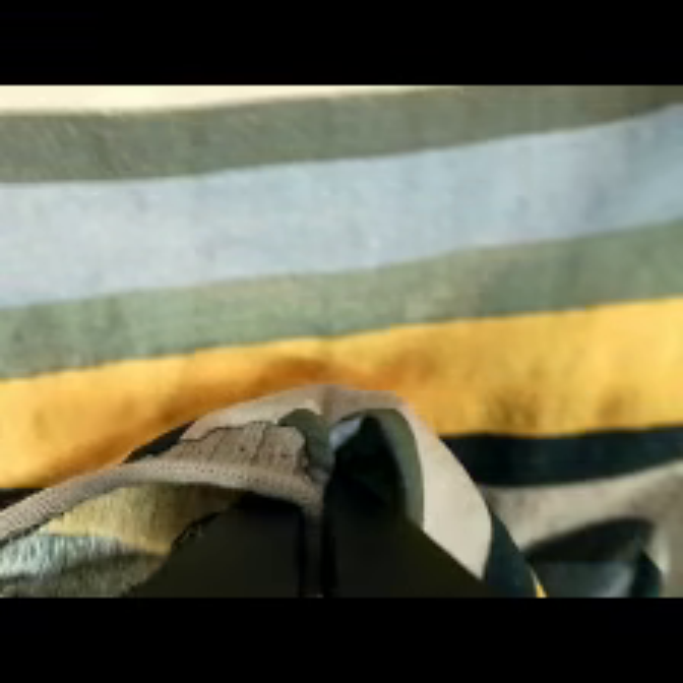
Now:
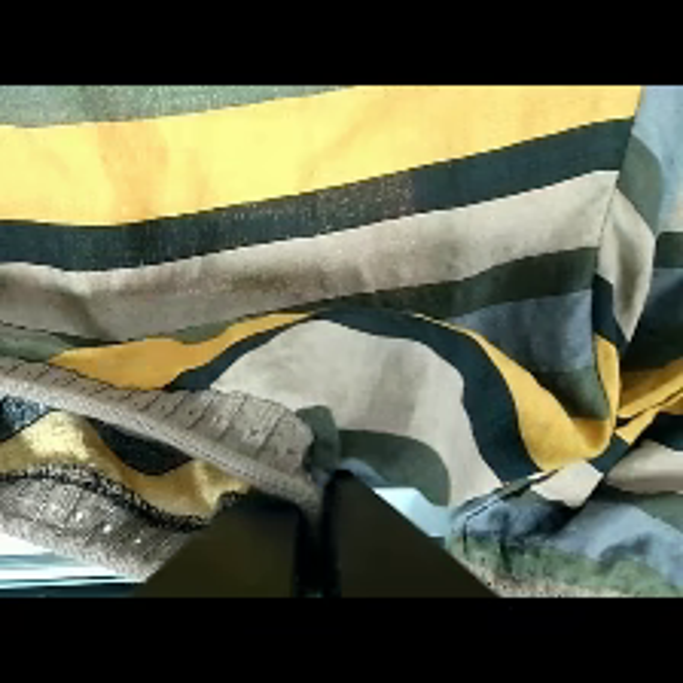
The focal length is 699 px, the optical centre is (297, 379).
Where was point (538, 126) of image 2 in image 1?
[619, 413]
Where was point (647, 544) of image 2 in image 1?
out of view
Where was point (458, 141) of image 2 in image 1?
[520, 417]
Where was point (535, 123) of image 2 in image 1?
[616, 409]
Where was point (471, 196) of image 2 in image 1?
[524, 475]
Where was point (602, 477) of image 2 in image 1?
out of view
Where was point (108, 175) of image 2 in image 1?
[49, 426]
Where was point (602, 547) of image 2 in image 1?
out of view
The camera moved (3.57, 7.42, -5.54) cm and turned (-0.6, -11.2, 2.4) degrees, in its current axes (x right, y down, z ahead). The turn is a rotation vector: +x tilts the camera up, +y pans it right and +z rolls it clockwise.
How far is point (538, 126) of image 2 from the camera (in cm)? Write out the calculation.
In image 1: (619, 413)
Lens distortion: small
With the camera's turn undone = (619, 413) rotated by (0.6, 11.2, -2.4) degrees = (805, 391)
Shift in x = 805 - 538 = 267 px
Pixels from centre = 805 - 297 = 508 px
Depth = (focal length × move right - pixels from centre × move ahead) / shift = (699 × 3.57 - 508 × (-5.54)) / 267 = (2495.43 - (-2814.32)) / 267 = 5309.75 / 267 = 19.9 cm
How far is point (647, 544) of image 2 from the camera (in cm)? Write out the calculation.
In image 1: out of view, so can't triangulate
Depth ≈ 25.6 cm
